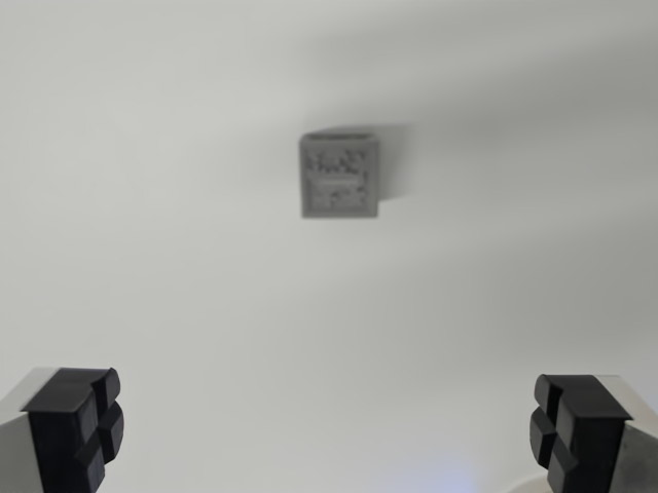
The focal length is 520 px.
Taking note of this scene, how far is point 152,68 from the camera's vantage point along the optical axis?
1.278 ft

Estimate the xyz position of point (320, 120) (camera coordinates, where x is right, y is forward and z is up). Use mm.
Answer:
(-12, 399, 98)

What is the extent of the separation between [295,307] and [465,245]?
15.1cm

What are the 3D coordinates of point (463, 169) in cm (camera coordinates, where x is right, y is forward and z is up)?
(9.9, 40.9, 6.1)

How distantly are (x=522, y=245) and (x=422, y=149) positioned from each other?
0.116 meters

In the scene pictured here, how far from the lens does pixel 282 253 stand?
0.430 meters

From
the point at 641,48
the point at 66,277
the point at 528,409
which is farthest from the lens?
the point at 528,409

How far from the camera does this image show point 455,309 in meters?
0.444

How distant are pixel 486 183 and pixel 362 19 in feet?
0.510

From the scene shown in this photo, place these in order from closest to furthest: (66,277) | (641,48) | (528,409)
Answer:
(641,48), (66,277), (528,409)

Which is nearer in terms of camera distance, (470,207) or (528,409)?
(470,207)

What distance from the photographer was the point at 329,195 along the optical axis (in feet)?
1.188

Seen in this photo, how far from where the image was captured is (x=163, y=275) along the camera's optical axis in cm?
43.7

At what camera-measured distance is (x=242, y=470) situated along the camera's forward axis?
1.619 feet

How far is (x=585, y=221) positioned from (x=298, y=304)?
243 mm

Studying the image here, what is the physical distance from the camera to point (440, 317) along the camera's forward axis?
0.446 meters

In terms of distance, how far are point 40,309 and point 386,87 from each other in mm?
342

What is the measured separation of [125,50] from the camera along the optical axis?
38.6cm

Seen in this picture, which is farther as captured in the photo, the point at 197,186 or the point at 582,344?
the point at 582,344

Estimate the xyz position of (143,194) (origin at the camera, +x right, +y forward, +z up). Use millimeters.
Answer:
(-154, 417, 43)

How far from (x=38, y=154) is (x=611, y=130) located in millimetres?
441

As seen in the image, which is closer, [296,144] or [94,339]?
[296,144]

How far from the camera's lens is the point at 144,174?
16.24 inches
